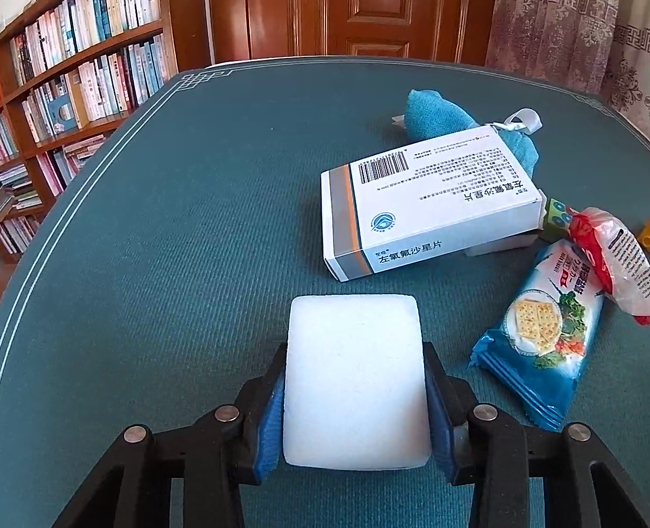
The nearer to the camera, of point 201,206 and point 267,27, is point 201,206.
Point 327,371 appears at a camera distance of 0.10 metres.
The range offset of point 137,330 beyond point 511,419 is 0.07 metres.
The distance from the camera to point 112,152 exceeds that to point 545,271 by 0.14 metres.
